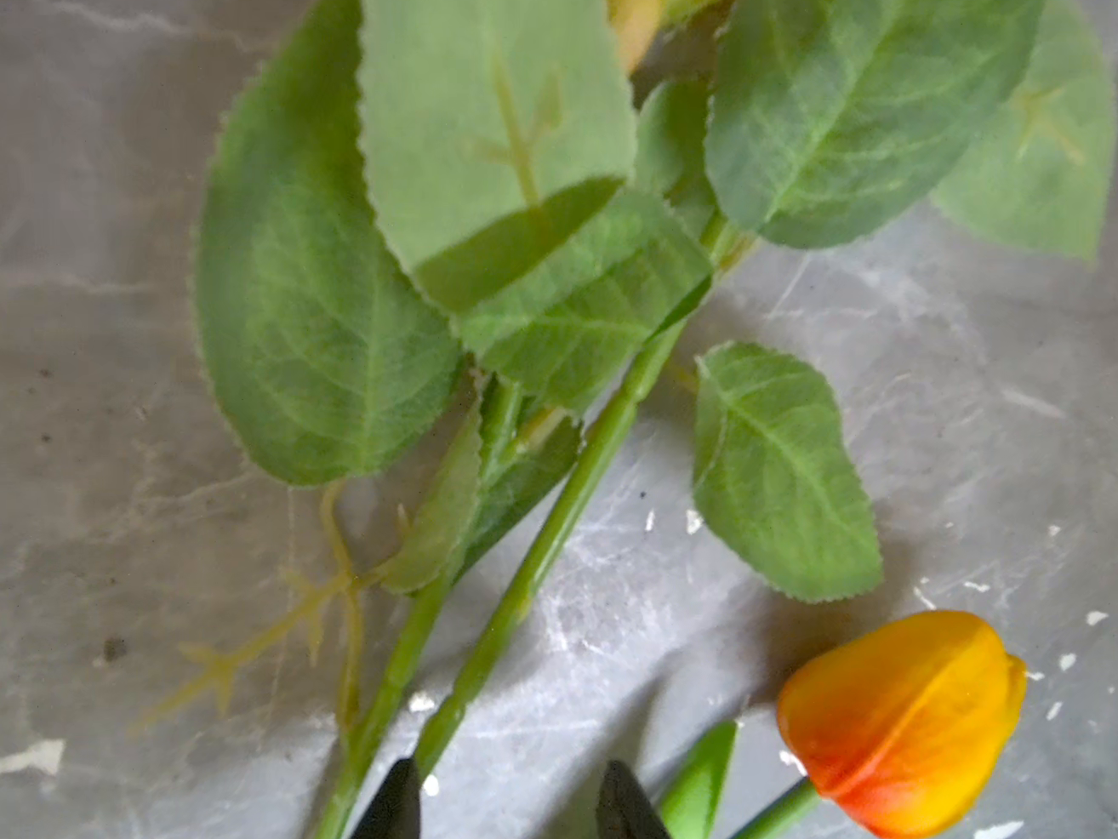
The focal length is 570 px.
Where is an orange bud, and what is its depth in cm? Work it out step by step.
Position in the image: (902, 705)
Opposite edges: (814, 786), (1014, 657)
Apparent size = sqrt((1014 - 814)^2 + (786 - 657)^2) = 238 px
Actual size: about 4.4 cm
Distance = focal length * actual size / apparent size = 570 * 4.4 / 238 = 10.5 cm
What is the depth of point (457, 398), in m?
0.100
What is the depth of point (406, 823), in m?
0.090
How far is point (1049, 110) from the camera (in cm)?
11.7
